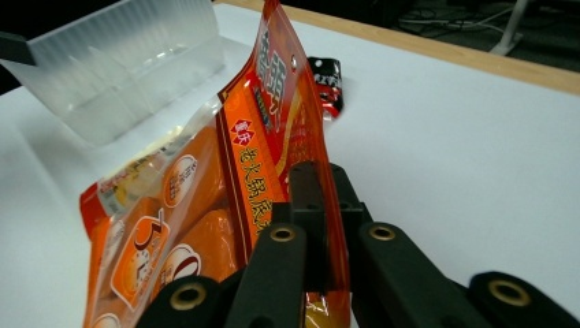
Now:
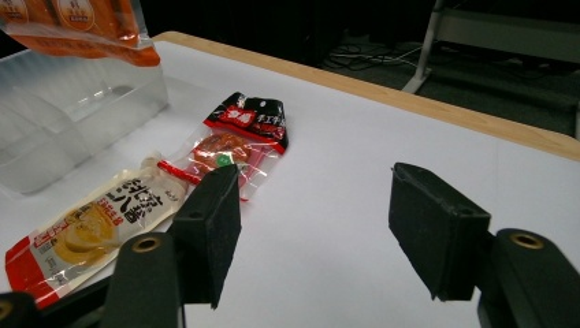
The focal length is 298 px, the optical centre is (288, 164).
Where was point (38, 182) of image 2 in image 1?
[107, 135]
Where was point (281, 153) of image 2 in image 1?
[334, 116]
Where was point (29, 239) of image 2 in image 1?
[97, 185]
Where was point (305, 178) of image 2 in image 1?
[360, 143]
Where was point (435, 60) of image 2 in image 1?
[530, 24]
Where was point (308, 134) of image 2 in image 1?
[366, 97]
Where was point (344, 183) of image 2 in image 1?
[403, 151]
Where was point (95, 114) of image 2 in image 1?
[154, 71]
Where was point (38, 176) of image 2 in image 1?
[106, 130]
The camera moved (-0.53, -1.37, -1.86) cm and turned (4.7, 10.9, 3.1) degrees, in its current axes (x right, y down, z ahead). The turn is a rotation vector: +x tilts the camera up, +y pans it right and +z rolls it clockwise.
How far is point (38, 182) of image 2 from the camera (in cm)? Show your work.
Match in image 1: (107, 135)
Lens distortion: small
With the camera's turn undone = (107, 135) rotated by (-4.7, -10.9, -3.1) degrees = (18, 170)
Disparity in x = 18 − 38 = -20 px
Pixels from centre = 18 − 288 = -270 px
Depth = (focal length × move right − pixels from centre × move ahead) ÷ disparity = (298 × (-0.53) − (-270) × (-1.86)) ÷ (-20) = (-157.94 − 502.2) ÷ (-20) = -660.14 ÷ (-20) = 33.0 cm
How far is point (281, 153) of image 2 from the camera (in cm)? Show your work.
Match in image 1: (334, 116)
Lens distortion: small
With the camera's turn undone = (334, 116) rotated by (-4.7, -10.9, -3.1) degrees = (275, 140)
Disparity in y = 140 − 153 = -13 px
Pixels from centre = 140 − 164 = -24 px
Depth = (focal length × move down − pixels from centre × move ahead) ÷ disparity = (298 × (-1.37) − (-24) × (-1.86)) ÷ (-13) = (-408.26 − 44.64) ÷ (-13) = -452.9 ÷ (-13) = 34.8 cm
